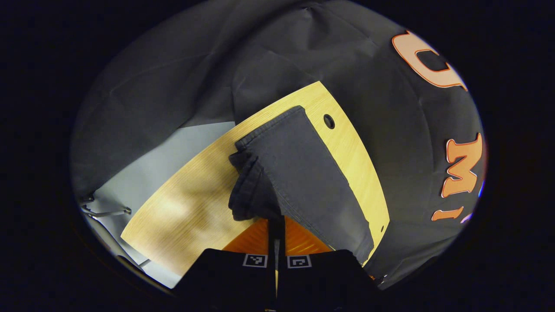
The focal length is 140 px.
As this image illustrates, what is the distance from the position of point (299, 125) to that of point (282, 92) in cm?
43.9

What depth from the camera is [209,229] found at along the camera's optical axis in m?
0.177

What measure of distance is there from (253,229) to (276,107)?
0.266 metres

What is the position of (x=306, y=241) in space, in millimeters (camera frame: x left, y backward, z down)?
(-22, -87, 72)

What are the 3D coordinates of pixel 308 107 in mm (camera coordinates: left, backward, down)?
(-84, -344, -159)

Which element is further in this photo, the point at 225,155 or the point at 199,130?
the point at 199,130

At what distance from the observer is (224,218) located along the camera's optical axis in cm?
19.4

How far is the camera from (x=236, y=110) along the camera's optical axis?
0.783 metres

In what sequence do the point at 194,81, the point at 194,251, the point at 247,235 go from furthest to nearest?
the point at 194,81 > the point at 194,251 > the point at 247,235

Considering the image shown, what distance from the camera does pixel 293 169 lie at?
0.286 metres

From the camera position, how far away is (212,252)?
0.061 m

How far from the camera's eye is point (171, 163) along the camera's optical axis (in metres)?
0.775

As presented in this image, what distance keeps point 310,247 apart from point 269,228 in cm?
4.5

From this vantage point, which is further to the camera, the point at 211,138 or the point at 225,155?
the point at 211,138

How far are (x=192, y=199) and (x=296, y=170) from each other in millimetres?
209

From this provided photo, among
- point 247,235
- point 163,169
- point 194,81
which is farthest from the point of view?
point 163,169

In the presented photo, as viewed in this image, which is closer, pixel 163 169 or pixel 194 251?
pixel 194 251

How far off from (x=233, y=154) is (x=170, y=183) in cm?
11.7

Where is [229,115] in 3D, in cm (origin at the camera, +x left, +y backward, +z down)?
(34.5, -90.9, -35.7)

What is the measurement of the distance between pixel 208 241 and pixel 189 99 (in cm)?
74.2

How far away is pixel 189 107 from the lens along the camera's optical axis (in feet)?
2.104

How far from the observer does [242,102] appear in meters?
0.708

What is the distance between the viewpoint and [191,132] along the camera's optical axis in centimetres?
86.8
